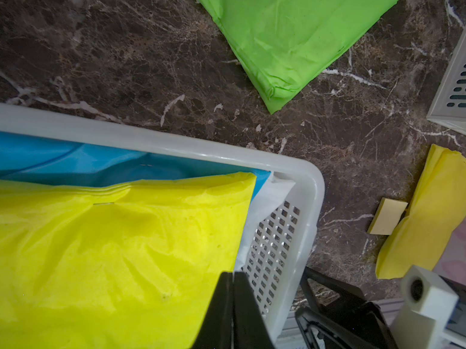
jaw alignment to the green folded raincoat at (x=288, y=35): right by 6.0 cm; up by 11.0 cm
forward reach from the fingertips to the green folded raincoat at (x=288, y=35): 19.8 cm
